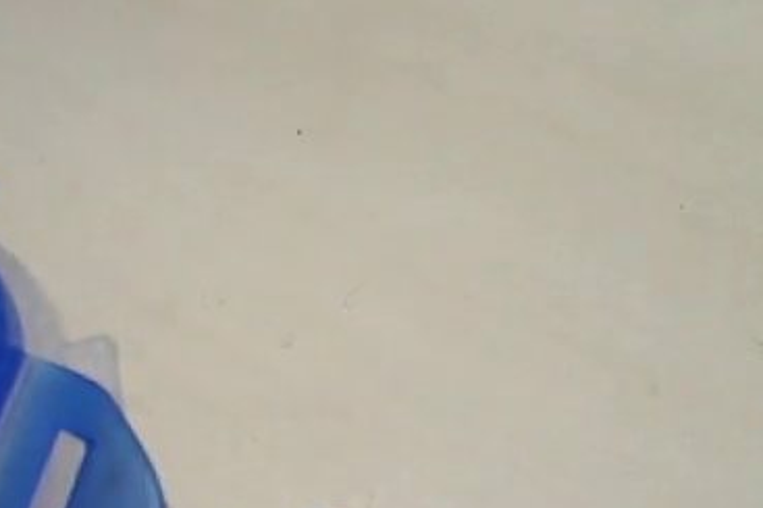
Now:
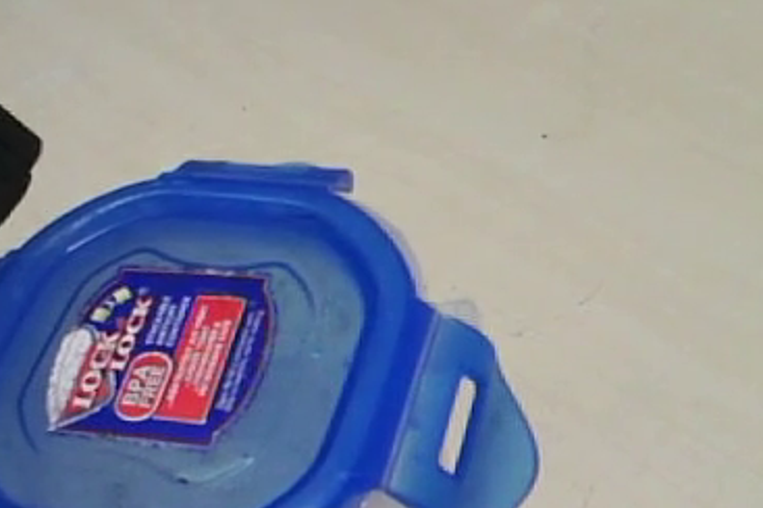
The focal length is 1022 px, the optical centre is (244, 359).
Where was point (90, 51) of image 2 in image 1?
out of view
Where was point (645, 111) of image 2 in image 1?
[393, 98]
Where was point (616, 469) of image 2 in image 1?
[391, 477]
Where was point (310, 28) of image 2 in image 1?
[52, 38]
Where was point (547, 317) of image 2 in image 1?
[312, 322]
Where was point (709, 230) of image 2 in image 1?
[464, 214]
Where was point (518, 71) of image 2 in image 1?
[266, 67]
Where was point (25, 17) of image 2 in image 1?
out of view
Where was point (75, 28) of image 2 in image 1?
out of view
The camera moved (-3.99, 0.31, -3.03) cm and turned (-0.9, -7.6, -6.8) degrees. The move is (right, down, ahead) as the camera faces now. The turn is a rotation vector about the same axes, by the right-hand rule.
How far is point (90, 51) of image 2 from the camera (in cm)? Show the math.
Match in image 1: out of view, so can't triangulate
Depth by eye ≈ 55.3 cm
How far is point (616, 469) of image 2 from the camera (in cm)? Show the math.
Match in image 1: (391, 477)
Lens distortion: small
With the camera's turn undone = (391, 477) rotated by (0.9, 7.6, 6.8) degrees = (518, 489)
Shift in x = 518 − 616 = -98 px
Pixels from centre = 518 − 244 = 274 px
Depth = (focal length × move right − pixels from centre × move ahead) / shift = (1022 × (-3.99) − 274 × (-3.03)) / (-98) = (-4077.78 − (-830.22)) / (-98) = -3247.56 / (-98) = 33.1 cm
